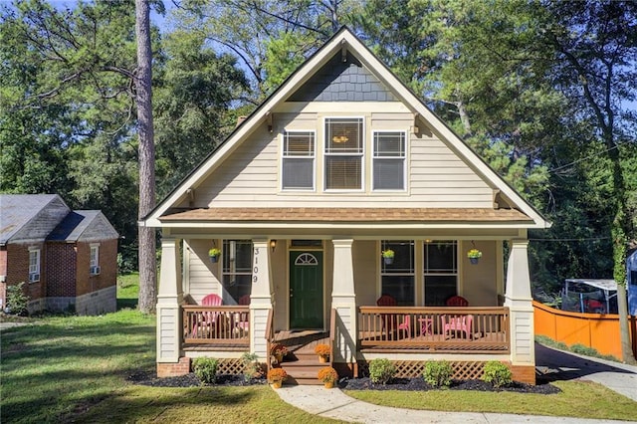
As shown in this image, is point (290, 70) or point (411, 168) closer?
point (411, 168)

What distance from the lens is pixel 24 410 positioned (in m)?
7.61

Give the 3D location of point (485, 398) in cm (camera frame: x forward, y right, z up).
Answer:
(837, 321, -359)

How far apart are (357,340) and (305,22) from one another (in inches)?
1034

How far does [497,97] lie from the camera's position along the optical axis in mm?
19078

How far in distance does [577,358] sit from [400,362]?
6.41 m

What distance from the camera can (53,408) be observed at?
771 centimetres

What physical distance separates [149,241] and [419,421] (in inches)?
559

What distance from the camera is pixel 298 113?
10367 millimetres

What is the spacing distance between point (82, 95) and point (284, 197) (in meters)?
14.9

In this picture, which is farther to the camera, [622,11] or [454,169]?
[622,11]

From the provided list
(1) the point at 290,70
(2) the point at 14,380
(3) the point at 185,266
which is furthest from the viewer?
(1) the point at 290,70

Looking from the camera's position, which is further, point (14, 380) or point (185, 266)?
point (185, 266)

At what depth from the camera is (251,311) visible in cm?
957

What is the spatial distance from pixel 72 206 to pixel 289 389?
1264 inches

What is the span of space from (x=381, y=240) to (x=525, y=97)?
43.1 feet

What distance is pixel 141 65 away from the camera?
17953mm

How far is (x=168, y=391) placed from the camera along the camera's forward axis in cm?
861

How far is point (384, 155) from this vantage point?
1035 cm

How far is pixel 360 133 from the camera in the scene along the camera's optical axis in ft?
34.0

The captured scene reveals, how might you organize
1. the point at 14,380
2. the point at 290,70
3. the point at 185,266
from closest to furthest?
the point at 14,380 → the point at 185,266 → the point at 290,70

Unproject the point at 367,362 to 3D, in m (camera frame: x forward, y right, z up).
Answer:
(9.53, 1.08, -3.31)

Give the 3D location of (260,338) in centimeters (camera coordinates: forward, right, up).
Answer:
(952, -128, -278)
